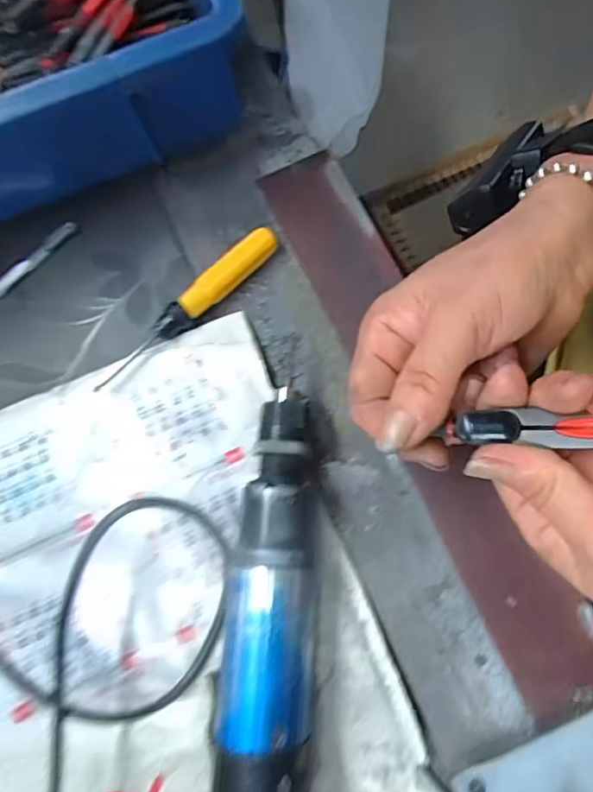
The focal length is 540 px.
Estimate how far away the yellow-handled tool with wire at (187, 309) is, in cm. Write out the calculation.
Edge pixels: (94, 390), (275, 233)
True size ≈ 13.1 cm
Size in pixels = √((275 − 94)² + (390 − 233)²) = 240 px
Distance from the camera = focal length × true size ÷ size in pixels = 540 × 13.1 ÷ 240 = 29.5 cm
